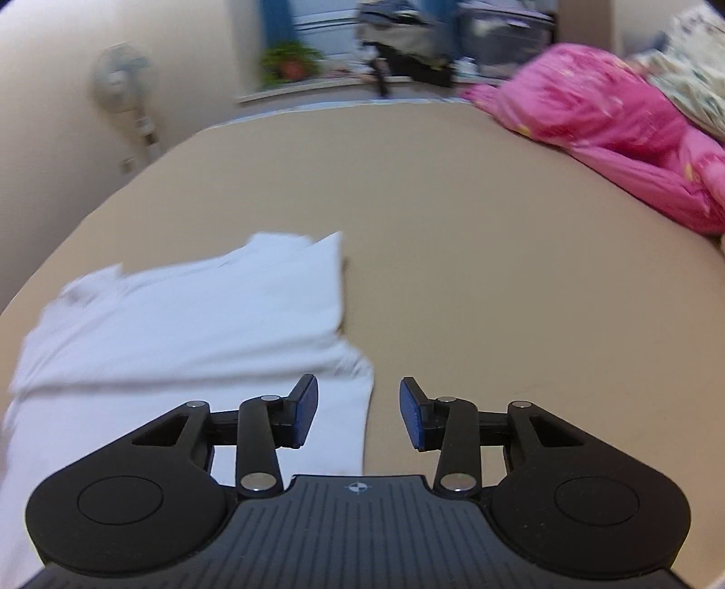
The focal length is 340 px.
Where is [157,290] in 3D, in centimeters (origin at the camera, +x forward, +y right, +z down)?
(39.3, -26.9, -1.5)

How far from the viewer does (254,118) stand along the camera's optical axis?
1.245 m

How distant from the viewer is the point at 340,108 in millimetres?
1177

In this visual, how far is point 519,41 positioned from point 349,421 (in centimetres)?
214.0

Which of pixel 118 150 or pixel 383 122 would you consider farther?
pixel 118 150

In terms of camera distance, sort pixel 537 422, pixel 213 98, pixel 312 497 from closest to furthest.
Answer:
pixel 312 497 → pixel 537 422 → pixel 213 98

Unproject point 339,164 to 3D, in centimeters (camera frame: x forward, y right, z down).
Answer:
(68.7, -4.4, -29.4)

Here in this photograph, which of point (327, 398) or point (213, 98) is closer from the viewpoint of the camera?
point (327, 398)

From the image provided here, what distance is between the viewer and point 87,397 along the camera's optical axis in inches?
11.06

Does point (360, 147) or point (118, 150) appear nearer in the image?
point (360, 147)

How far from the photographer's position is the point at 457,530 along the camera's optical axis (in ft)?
0.148

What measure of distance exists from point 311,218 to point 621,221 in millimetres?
554

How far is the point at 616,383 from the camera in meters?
0.253

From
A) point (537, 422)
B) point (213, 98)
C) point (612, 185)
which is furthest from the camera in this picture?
point (213, 98)

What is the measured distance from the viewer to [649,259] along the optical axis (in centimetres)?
38.7

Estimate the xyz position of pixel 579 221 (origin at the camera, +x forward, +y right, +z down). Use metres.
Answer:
(0.471, 0.368, -0.135)

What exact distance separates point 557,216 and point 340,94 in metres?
1.660

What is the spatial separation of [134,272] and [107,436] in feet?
1.005

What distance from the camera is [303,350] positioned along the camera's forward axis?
31.2 cm

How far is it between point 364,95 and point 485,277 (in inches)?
67.56

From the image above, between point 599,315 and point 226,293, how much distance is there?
438mm

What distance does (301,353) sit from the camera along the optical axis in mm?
310

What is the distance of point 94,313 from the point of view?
361 millimetres
